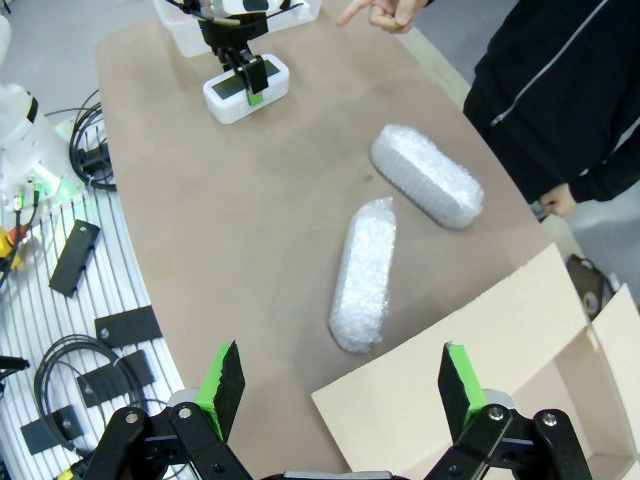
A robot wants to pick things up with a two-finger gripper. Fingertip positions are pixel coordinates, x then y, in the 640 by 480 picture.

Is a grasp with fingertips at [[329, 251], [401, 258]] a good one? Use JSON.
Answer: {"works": true}

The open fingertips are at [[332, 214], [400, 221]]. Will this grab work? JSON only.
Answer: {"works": false, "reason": "off_balance"}

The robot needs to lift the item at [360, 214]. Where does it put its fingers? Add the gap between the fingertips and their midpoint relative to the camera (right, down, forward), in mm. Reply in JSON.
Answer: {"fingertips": [[333, 264], [391, 275]], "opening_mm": 73, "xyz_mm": [52, 27, 434]}

